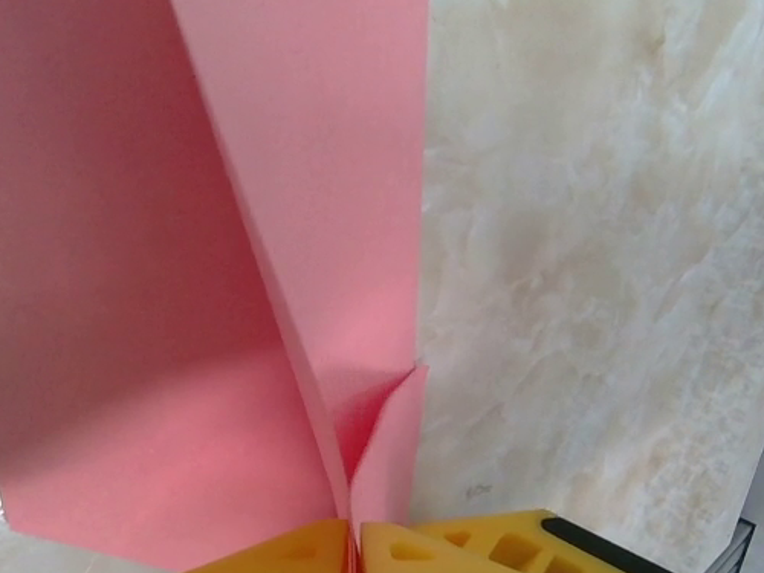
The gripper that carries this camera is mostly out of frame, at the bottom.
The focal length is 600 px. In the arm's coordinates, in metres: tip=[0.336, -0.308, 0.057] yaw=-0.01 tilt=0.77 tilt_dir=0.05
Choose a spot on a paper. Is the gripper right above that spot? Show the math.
Paper: pixel (188, 353)
Going straight down, the gripper lands at: (222, 445)
Offset right in the image ≈ -0.004 m
Offset up in the image ≈ 0.021 m
Image right, in the arm's axes = (cos(yaw), sin(yaw)) = (cos(-0.01), sin(-0.01)) = (1.000, -0.010)
Image up, in the arm's axes = (-sin(yaw), cos(yaw)) = (0.010, 1.000)
Move = offset right · image right + offset up · image up = -0.004 · (1.000, -0.010) + 0.021 · (0.010, 1.000) = (-0.004, 0.021) m
Goal = tip + move = (0.336, -0.308) + (-0.004, 0.021) = (0.332, -0.287) m
Length of the move = √((-0.004)² + 0.021²) = 0.021 m
Lined up (within 0.02 m)? 0.021 ≥ 0.02, so no
